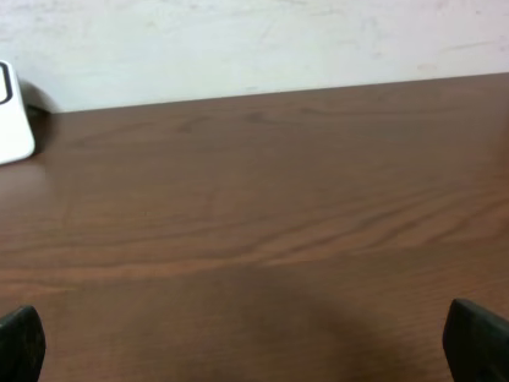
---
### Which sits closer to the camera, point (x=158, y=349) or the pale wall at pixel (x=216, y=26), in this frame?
point (x=158, y=349)

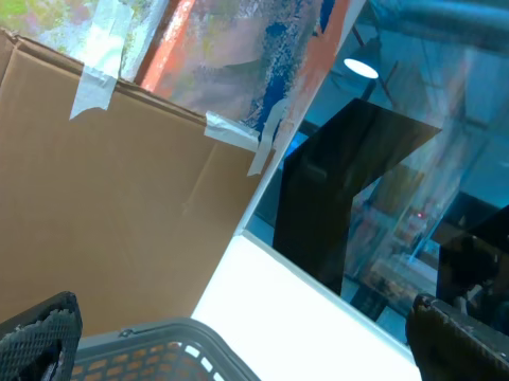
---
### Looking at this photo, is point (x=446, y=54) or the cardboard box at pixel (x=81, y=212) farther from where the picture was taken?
point (x=446, y=54)

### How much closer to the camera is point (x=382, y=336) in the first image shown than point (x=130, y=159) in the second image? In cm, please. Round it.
29 centimeters

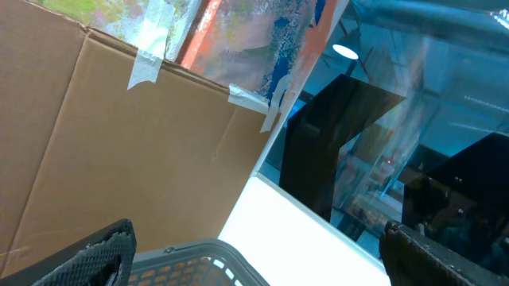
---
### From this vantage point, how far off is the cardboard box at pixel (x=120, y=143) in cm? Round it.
approx. 50 centimeters

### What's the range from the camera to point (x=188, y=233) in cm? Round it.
approx. 80 centimeters

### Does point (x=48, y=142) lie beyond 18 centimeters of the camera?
yes

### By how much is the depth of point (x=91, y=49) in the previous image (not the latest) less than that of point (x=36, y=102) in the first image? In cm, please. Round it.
11 centimeters

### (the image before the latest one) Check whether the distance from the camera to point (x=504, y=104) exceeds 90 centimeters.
no

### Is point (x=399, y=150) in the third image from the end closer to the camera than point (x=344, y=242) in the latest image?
yes

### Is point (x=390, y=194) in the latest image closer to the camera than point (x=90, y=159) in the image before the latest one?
no

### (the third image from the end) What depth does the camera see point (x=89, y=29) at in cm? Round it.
approx. 50 centimeters

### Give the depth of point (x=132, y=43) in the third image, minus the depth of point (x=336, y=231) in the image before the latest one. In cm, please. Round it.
-38 centimeters

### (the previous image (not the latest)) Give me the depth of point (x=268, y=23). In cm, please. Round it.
approx. 65 centimeters

